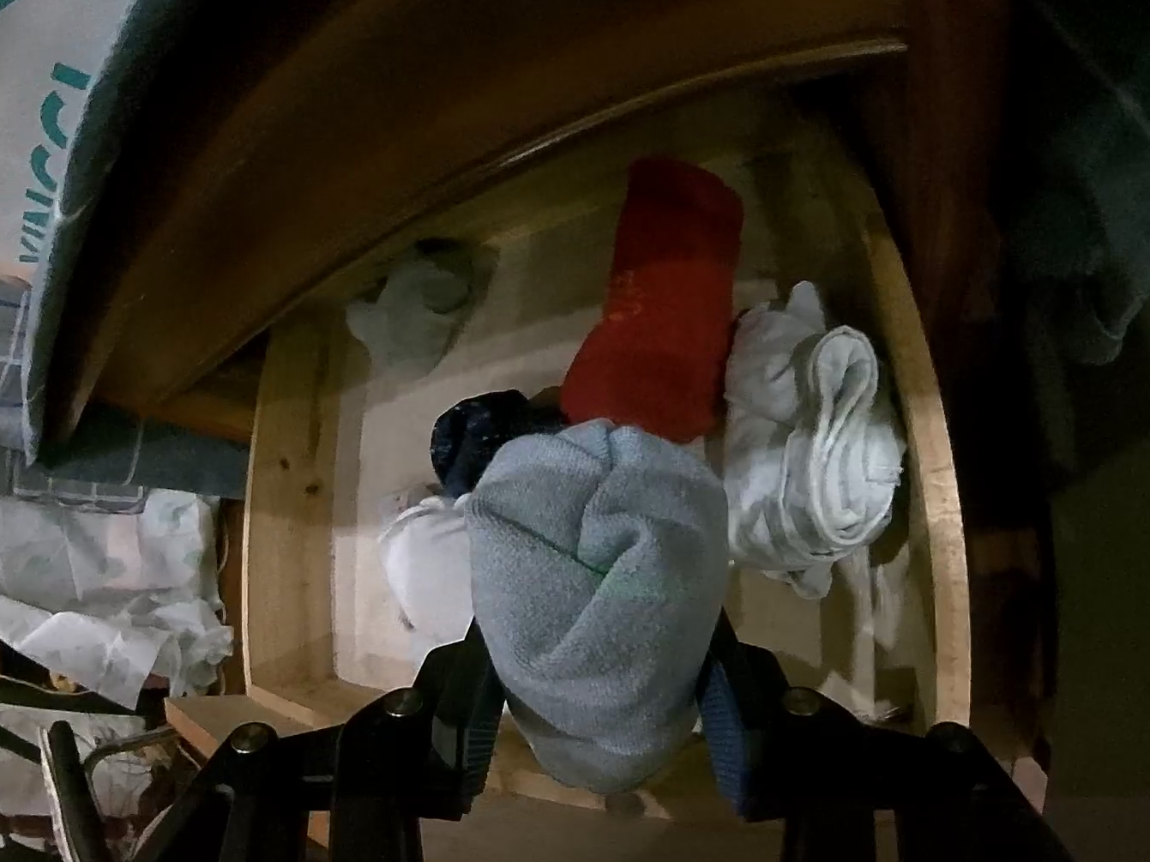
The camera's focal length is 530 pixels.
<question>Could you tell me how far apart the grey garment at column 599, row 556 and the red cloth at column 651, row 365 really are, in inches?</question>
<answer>4.3 inches.</answer>
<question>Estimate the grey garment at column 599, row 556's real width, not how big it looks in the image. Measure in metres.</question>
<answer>0.045 metres.</answer>
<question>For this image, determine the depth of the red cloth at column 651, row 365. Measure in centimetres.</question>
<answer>18.1 centimetres.</answer>
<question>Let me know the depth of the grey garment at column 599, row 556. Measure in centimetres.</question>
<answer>8.7 centimetres.</answer>
